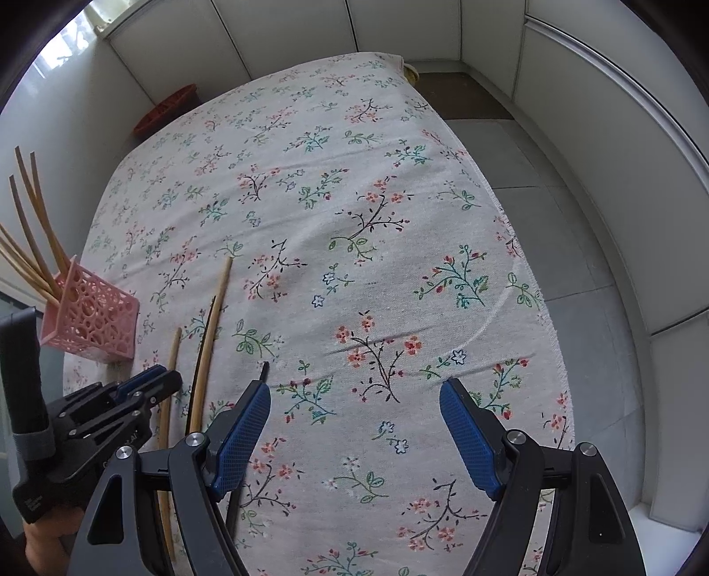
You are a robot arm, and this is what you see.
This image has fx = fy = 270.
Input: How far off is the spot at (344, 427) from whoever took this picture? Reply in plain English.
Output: The camera is 15.6cm from the spot at (344, 427).
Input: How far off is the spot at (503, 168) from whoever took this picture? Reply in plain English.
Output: Approximately 56.4cm.
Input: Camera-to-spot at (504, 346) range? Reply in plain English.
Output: Maybe 15.3cm.
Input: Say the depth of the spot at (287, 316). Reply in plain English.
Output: 18.8cm from the camera.
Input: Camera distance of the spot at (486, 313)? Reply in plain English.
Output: Estimated at 16.1cm.
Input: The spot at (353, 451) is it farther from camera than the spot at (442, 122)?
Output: No.
